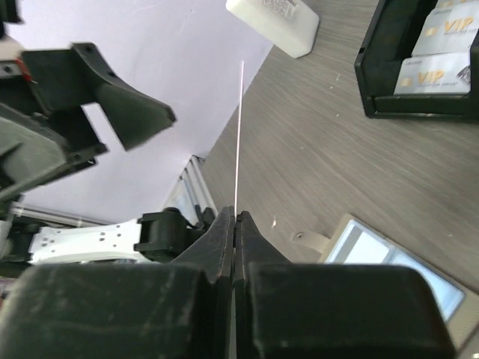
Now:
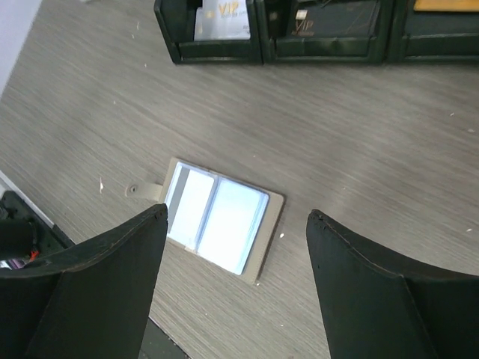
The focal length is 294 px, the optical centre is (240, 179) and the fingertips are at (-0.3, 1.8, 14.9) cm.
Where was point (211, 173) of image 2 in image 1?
[387, 242]
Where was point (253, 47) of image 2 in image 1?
[471, 103]
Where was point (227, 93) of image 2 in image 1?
[425, 153]
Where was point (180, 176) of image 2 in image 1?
[350, 236]
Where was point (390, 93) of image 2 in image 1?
out of view
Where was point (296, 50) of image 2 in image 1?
out of view
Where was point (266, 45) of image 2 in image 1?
out of view
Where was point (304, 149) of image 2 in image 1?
out of view
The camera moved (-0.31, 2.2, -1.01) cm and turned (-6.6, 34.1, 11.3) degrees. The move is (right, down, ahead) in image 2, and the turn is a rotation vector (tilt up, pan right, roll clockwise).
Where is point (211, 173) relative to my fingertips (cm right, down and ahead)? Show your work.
Same point in image 1: (387, 242)
Lens distortion: small
Corrected for the turn = (387, 242) rotated by (6.6, -34.1, -11.3) degrees = (206, 192)
Parallax in y = 192 - 173 = 19 px
Pixels from centre = 192 - 179 = 13 px
Depth = (focal length · move down - pixels from centre · move ahead) / parallax = (294 · 2.2 - 13 · (-1.01)) / 19 = (646.8 - (-13.13)) / 19 = 659.93 / 19 = 34.7 cm
Right of the camera = (x - centre x) · depth / focal length = (211 - 240) · 34.7 / 294 = -3.4 cm
Down from the camera = (y - centre y) · depth / focal length = (173 - 179) · 34.7 / 294 = -0.7 cm
Offset = (right, down, depth) - fingertips = (-3.4, -0.7, 34.7) - (-0.3, 1.8, 14.9) = (-3.1, -2.5, 19.8) cm
Between the fingers? no
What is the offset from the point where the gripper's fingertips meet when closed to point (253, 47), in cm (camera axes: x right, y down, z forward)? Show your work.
Same point in image 1: (471, 103)
Lens distortion: small
Corrected for the turn = (471, 103) rotated by (6.6, -34.1, -11.3) degrees = (247, 64)
Parallax in y = 64 - 47 = 17 px
Pixels from centre = 64 - 179 = -115 px
Depth = (focal length · move down - pixels from centre · move ahead) / parallax = (294 · 2.2 - (-115) · (-1.01)) / 17 = (646.8 - 116.15) / 17 = 530.65 / 17 = 31.2 cm
Right of the camera = (x - centre x) · depth / focal length = (253 - 240) · 31.2 / 294 = 1.4 cm
Down from the camera = (y - centre y) · depth / focal length = (47 - 179) · 31.2 / 294 = -14.0 cm
Offset = (right, down, depth) - fingertips = (1.4, -14.0, 31.2) - (-0.3, 1.8, 14.9) = (1.7, -15.8, 16.3) cm
Between the fingers? no
